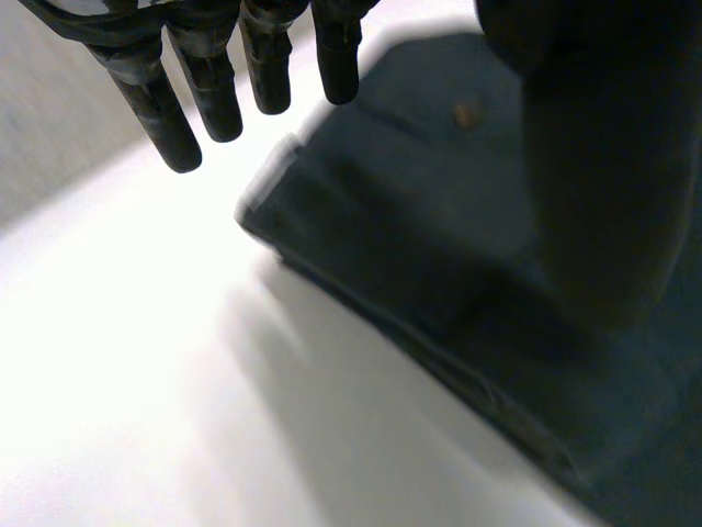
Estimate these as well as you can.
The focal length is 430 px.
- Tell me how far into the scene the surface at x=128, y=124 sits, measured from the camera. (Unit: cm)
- 60.7 cm.
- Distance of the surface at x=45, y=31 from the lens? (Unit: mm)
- 519 mm.
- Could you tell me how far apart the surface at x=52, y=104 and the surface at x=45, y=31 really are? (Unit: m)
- 0.085 m.
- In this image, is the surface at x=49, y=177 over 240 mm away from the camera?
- Yes.
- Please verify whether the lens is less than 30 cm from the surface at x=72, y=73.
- No.
